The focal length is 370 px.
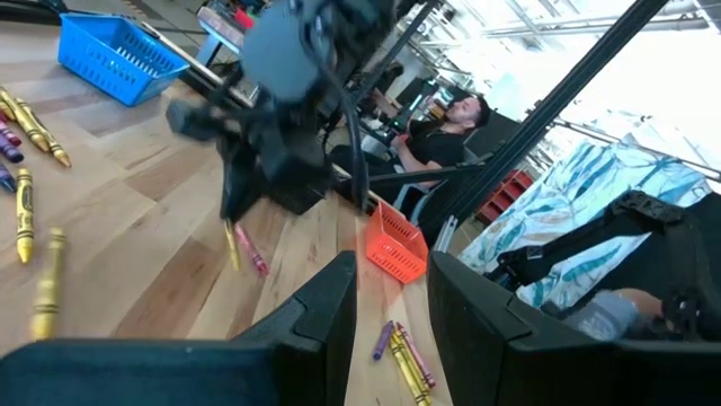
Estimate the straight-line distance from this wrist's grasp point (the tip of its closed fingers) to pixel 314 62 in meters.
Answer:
0.208

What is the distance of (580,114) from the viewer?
3415 millimetres

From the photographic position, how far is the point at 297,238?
0.509 m

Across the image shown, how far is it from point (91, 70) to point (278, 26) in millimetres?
325

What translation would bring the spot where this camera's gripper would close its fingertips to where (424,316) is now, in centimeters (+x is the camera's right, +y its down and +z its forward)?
(8.6, 15.6, 46.9)

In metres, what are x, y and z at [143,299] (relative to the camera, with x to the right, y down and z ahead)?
(-0.166, 0.071, 0.274)

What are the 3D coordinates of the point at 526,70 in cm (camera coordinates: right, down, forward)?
(176.0, -145.7, 390.6)

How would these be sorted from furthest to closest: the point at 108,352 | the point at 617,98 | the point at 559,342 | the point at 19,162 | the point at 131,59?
the point at 617,98
the point at 131,59
the point at 19,162
the point at 559,342
the point at 108,352

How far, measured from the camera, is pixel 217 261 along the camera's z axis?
14.27 inches

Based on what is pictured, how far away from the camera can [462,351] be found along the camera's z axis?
0.254 feet

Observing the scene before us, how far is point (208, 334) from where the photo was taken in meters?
0.290

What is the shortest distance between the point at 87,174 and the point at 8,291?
0.147 m

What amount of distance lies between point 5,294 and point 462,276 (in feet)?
0.897

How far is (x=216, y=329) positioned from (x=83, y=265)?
10.7cm

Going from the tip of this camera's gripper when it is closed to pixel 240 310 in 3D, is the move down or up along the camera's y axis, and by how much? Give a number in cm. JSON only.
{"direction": "down", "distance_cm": 7.6}

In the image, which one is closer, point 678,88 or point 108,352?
point 108,352

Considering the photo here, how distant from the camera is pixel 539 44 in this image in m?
3.849

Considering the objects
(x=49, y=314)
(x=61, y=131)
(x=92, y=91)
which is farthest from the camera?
(x=92, y=91)

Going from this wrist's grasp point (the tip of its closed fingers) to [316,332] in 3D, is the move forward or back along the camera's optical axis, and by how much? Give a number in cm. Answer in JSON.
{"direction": "back", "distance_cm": 5.0}

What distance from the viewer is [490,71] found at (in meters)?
4.067

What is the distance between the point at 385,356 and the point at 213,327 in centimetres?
21.4

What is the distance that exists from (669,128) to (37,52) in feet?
12.502

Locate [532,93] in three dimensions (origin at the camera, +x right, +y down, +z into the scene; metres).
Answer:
(1.804, -1.203, 3.873)

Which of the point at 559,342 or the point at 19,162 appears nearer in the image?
the point at 559,342

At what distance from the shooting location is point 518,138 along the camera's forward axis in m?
0.731

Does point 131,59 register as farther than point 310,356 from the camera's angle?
Yes

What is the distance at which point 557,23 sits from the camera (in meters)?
3.670
